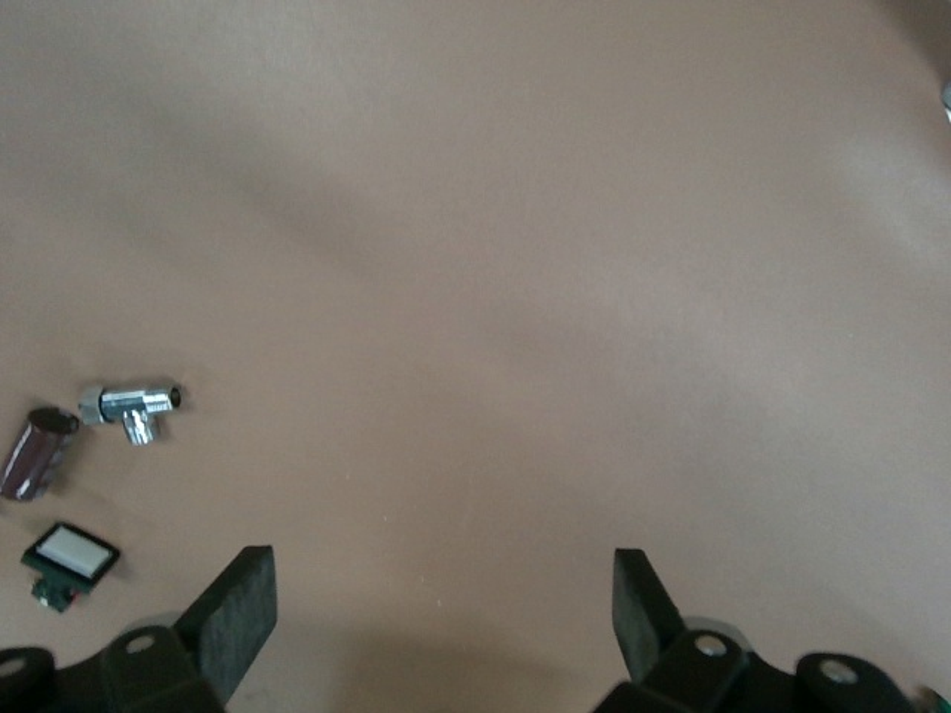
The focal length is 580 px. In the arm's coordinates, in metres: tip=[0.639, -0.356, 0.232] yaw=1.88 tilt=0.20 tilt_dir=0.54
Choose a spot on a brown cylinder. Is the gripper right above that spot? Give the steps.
Brown cylinder: at (37, 449)
Spot straight below the gripper: (448, 358)
Gap right in the image ≈ -0.271 m
Gap up in the image ≈ -0.049 m
Image right, in the arm's axes = (cos(yaw), sin(yaw)) = (cos(1.88), sin(1.88)) = (-0.304, 0.953)
Image up, in the arm's axes = (-sin(yaw), cos(yaw)) = (-0.953, -0.304)
Move = gap right * image right + gap up * image up = -0.271 * (-0.304, 0.953) + (-0.049) * (-0.953, -0.304) = (0.129, -0.243) m
New position = tip + move = (0.639, -0.356) + (0.129, -0.243) = (0.768, -0.599) m
Distance to move = sqrt(0.129^2 + (-0.243)^2) = 0.275 m
Lined up (within 0.02 m)? 0.275 >= 0.02, so no
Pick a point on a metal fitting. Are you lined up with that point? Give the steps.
Metal fitting: at (134, 407)
Spot straight below the gripper: (448, 358)
Gap right in the image ≈ -0.205 m
Gap up in the image ≈ -0.024 m
Image right, in the arm's axes = (cos(yaw), sin(yaw)) = (cos(1.88), sin(1.88)) = (-0.304, 0.953)
Image up, in the arm's axes = (-sin(yaw), cos(yaw)) = (-0.953, -0.304)
Move = gap right * image right + gap up * image up = -0.205 * (-0.304, 0.953) + (-0.024) * (-0.953, -0.304) = (0.085, -0.188) m
New position = tip + move = (0.639, -0.356) + (0.085, -0.188) = (0.724, -0.544) m
Distance to move = sqrt(0.085^2 + (-0.188)^2) = 0.206 m
Lined up (within 0.02 m)? 0.206 >= 0.02, so no
